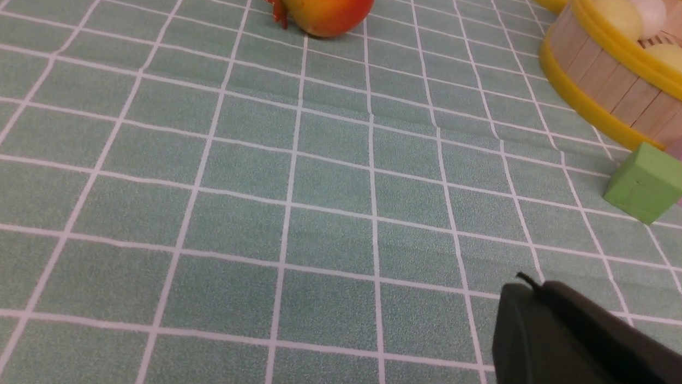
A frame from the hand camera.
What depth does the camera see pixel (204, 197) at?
9.7 inches
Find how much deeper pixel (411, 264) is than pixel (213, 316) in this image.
1.8 inches
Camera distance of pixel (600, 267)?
11.3 inches
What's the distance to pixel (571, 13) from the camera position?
16.7 inches
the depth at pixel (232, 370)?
7.6 inches
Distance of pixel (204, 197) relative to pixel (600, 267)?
8.9 inches
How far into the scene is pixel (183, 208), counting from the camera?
9.4 inches
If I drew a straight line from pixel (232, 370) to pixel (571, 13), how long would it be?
15.8 inches
